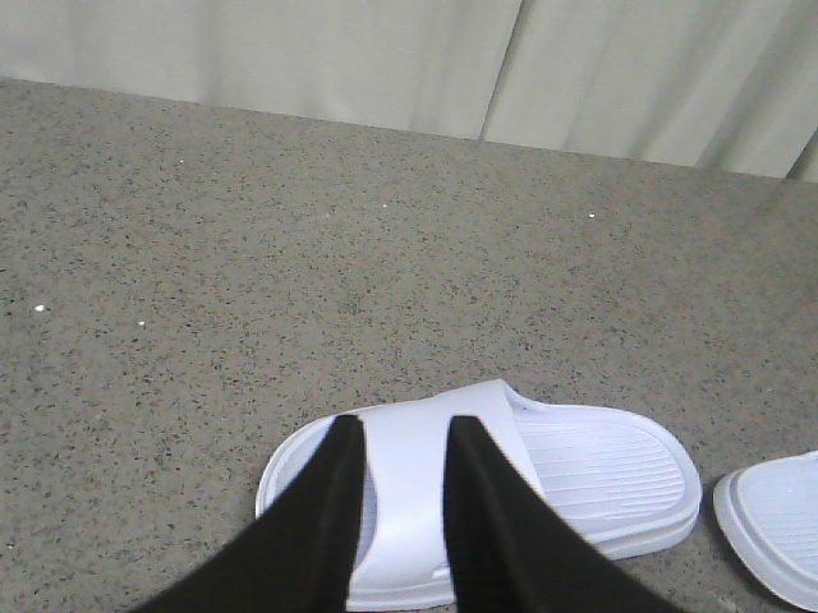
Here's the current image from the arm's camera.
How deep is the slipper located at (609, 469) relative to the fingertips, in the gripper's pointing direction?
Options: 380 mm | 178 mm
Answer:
178 mm
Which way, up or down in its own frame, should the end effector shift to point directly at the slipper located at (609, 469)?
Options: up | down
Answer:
down
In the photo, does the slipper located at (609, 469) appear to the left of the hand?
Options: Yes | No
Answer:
No
